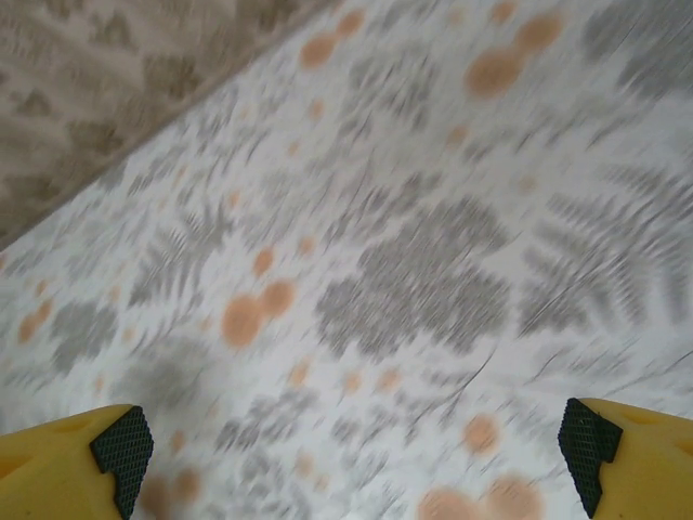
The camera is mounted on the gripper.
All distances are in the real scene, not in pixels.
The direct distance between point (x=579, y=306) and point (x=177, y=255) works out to 364 millimeters.
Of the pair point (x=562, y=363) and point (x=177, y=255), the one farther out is point (x=177, y=255).
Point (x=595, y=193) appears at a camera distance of 257 millimeters.
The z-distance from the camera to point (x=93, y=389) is 440 millimeters.
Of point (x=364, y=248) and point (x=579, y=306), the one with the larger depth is point (x=364, y=248).
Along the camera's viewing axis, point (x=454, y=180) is 304 millimeters out.
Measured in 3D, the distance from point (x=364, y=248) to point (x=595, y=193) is 158 millimeters.
